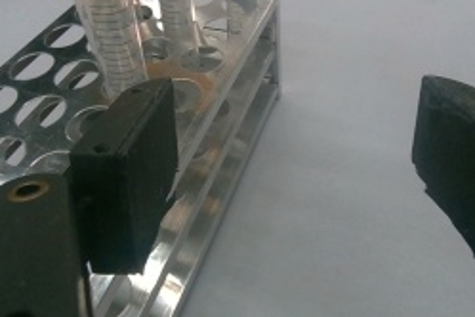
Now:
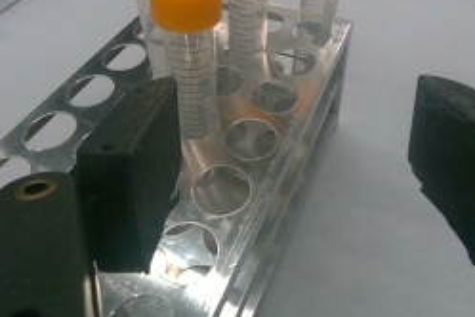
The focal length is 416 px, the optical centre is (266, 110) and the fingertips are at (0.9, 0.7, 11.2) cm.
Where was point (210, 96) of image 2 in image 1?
[135, 57]
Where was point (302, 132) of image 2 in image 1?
[227, 88]
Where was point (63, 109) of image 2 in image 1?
[6, 84]
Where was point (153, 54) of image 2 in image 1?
[87, 28]
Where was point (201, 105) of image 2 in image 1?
[126, 65]
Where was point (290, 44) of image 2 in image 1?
[221, 16]
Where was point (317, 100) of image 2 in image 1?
[242, 61]
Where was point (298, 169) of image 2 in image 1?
[231, 128]
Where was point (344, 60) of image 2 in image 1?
[275, 27]
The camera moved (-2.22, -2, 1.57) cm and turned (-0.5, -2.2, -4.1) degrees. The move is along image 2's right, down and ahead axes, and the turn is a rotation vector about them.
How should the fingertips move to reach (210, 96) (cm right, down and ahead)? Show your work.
In image 1: (135, 57)
Lens distortion: small
Corrected for the turn = (135, 57) rotated by (0.5, 2.2, 4.1) degrees = (156, 45)
Shift in x = 156 − 210 = -54 px
Pixels from centre = 156 − 266 = -110 px
Depth = (focal length × move right − pixels from centre × move ahead) / shift = (416 × (-2.22) − (-110) × 1.57) / (-54) = (-923.52 − (-172.7)) / (-54) = -750.82 / (-54) = 13.9 cm
Right of the camera = (x − centre x) × depth / focal length = (210 − 266) × 13.9 / 416 = -1.9 cm
Down from the camera = (y − centre y) × depth / focal length = (96 − 110) × 13.9 / 416 = -0.5 cm
Offset = (right, down, depth) − fingertips = (-1.9, -0.5, 13.9) − (0.9, 0.7, 11.2) = (-2.8, -1.2, 2.7) cm
If I closed now, would that point be between the fingertips? no
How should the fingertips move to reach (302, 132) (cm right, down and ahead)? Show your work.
In image 1: (227, 88)
Lens distortion: small
Corrected for the turn = (227, 88) rotated by (0.5, 2.2, 4.1) degrees = (245, 82)
Shift in x = 245 − 302 = -57 px
Pixels from centre = 245 − 266 = -21 px
Depth = (focal length × move right − pixels from centre × move ahead) / shift = (416 × (-2.22) − (-21) × 1.57) / (-57) = (-923.52 − (-32.97)) / (-57) = -890.55 / (-57) = 15.6 cm
Right of the camera = (x − centre x) × depth / focal length = (302 − 266) × 15.6 / 416 = 1.4 cm
Down from the camera = (y − centre y) × depth / focal length = (132 − 110) × 15.6 / 416 = 0.8 cm
Offset = (right, down, depth) − fingertips = (1.4, 0.8, 15.6) − (0.9, 0.7, 11.2) = (0.5, 0.1, 4.4) cm
If I closed now, would that point be between the fingertips? no
